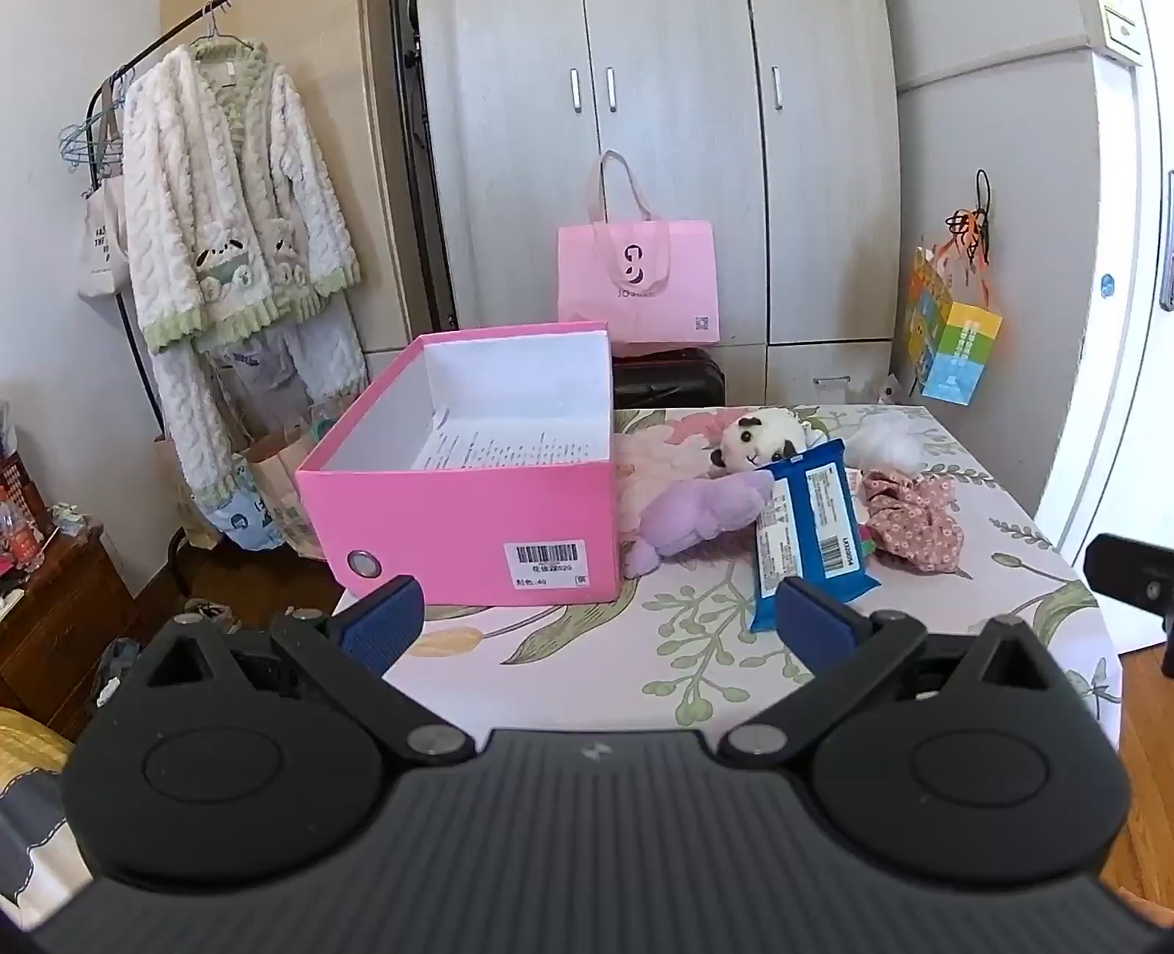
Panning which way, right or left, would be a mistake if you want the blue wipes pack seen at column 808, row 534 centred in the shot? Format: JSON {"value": "left"}
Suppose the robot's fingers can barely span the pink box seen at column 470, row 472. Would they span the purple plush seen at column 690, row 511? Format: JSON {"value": "yes"}
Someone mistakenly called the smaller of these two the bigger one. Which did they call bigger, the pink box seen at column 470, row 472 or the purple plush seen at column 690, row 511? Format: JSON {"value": "the purple plush"}
